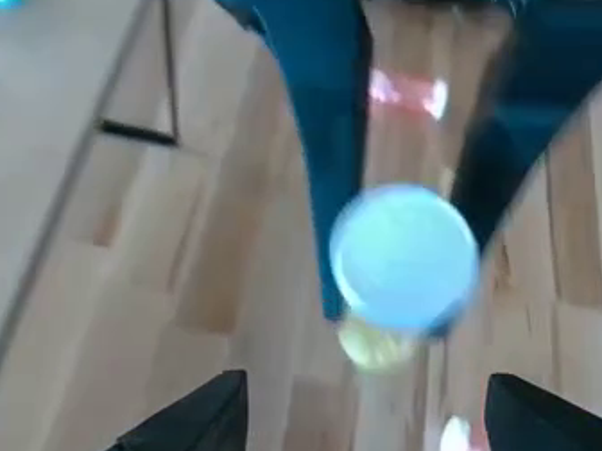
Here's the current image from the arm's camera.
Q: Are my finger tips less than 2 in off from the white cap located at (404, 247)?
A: yes
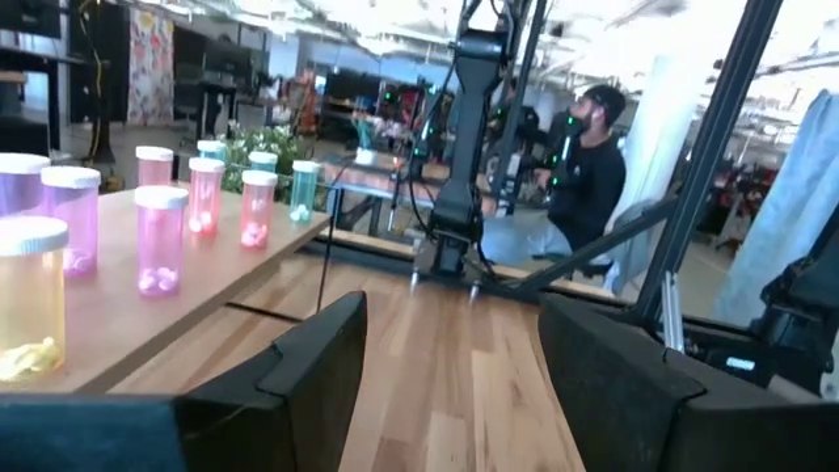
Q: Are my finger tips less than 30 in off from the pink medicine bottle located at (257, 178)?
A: yes
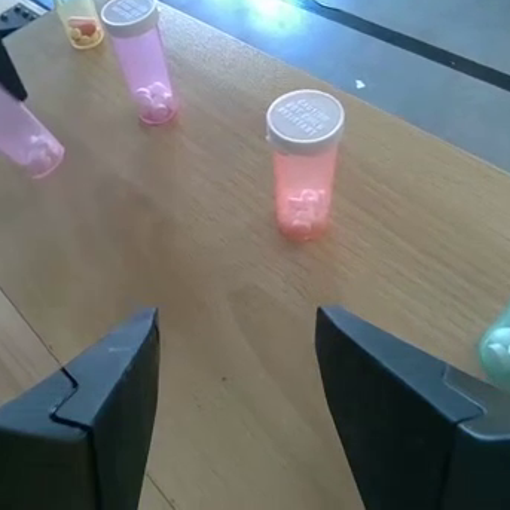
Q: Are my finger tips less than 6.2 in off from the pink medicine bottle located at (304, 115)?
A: yes
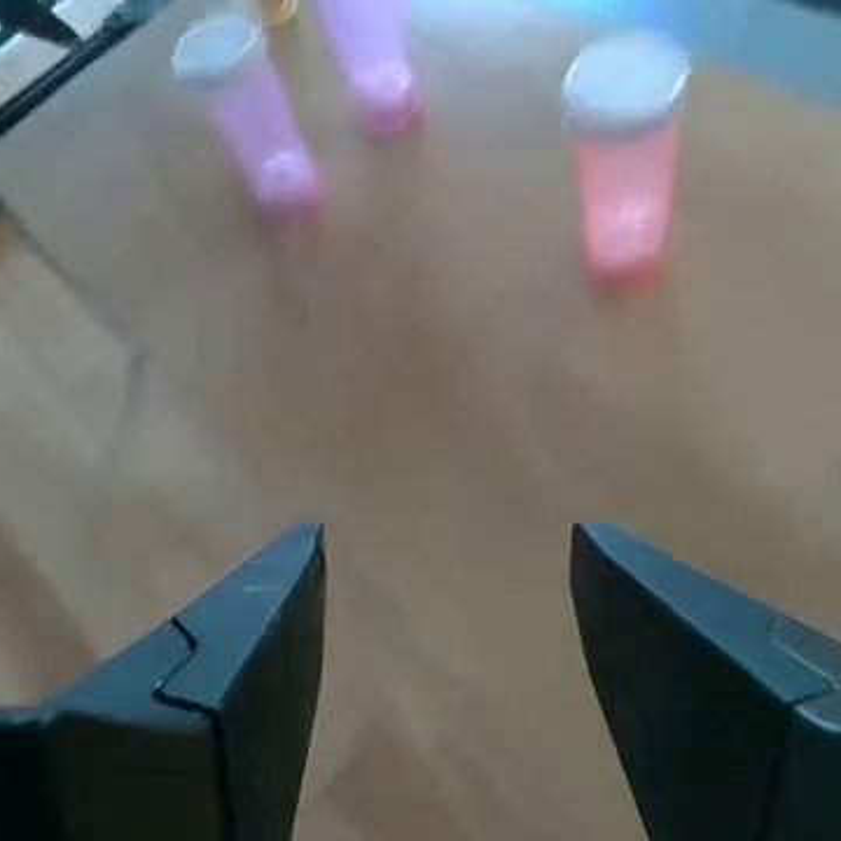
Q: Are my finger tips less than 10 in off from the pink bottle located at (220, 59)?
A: yes
